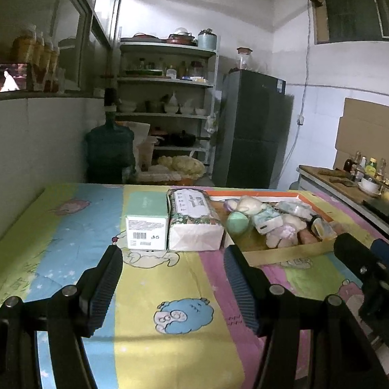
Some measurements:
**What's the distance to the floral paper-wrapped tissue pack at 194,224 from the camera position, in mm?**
I'd estimate 314 mm.

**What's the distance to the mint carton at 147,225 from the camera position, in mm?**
I'd estimate 312 mm.

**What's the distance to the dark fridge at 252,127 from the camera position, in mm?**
I'd estimate 1971 mm.

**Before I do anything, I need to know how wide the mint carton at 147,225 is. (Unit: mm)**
It measures about 64 mm.

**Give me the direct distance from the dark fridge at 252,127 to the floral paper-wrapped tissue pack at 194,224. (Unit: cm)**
About 196.5 cm.

